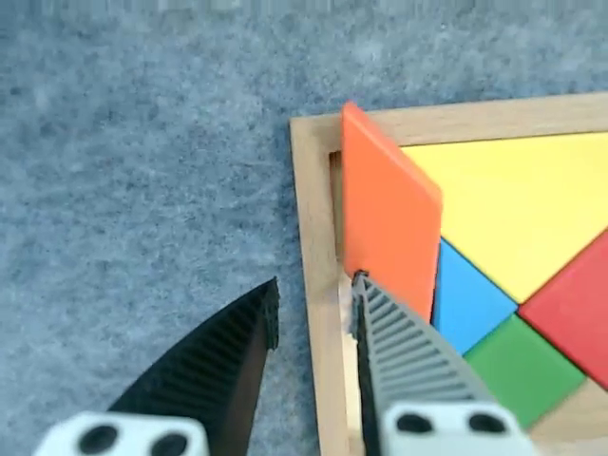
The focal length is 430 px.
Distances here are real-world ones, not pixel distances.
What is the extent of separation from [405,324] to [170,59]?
0.094 metres

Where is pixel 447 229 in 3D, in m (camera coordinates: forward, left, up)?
(0.123, -0.041, -0.001)

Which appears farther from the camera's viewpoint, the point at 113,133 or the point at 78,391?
the point at 78,391

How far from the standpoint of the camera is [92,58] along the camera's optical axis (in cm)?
11.8

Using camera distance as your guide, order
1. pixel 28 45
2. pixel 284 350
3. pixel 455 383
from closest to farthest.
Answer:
pixel 455 383 → pixel 28 45 → pixel 284 350

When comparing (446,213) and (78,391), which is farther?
(78,391)

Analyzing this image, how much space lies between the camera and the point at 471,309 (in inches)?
5.09

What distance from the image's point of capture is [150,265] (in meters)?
0.134

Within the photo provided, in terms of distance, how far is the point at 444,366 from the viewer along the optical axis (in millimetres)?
90

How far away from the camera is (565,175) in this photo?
120mm

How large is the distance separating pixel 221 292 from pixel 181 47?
7.3cm

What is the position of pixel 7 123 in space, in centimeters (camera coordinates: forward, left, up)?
(12.2, 8.5, 2.9)

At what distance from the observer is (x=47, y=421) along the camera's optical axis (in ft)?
0.489

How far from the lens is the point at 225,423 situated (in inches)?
3.19

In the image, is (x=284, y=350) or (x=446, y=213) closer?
(x=446, y=213)

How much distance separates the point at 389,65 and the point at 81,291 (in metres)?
0.116

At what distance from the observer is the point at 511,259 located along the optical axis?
0.126 m

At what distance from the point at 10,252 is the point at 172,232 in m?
0.050

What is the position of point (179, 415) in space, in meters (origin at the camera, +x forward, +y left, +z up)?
(0.080, 0.024, -0.035)

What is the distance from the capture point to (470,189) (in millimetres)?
121

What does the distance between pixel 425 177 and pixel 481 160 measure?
0.066ft

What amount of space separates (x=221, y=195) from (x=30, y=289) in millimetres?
68

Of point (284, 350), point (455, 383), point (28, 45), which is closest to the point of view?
point (455, 383)
